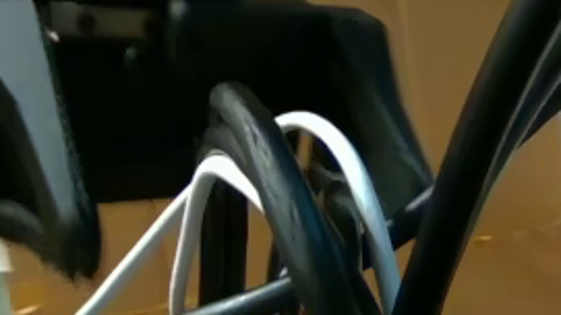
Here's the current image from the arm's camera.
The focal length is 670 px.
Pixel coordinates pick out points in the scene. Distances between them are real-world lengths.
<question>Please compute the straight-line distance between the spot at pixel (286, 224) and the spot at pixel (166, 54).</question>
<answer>roughly 14.2 centimetres</answer>
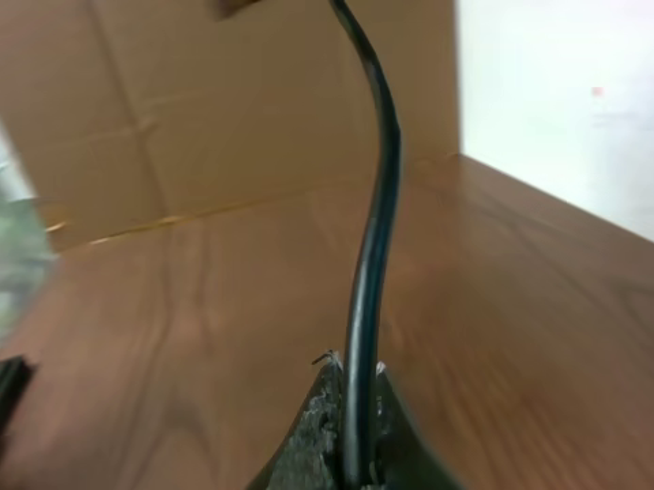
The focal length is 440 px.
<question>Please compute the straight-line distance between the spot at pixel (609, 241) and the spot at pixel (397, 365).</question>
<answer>roughly 33.5 centimetres</answer>
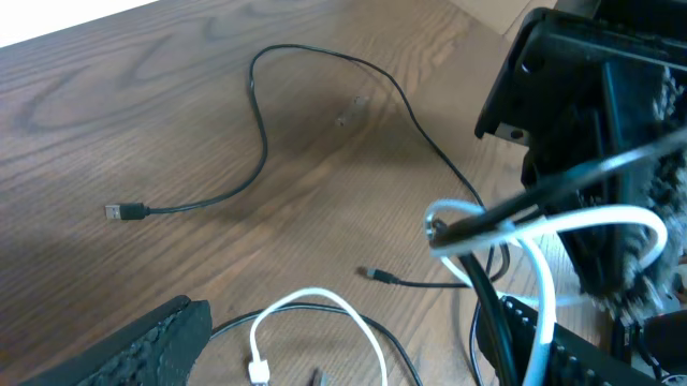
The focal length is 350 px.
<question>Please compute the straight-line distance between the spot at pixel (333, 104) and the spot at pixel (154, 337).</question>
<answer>roughly 43.7 centimetres</answer>
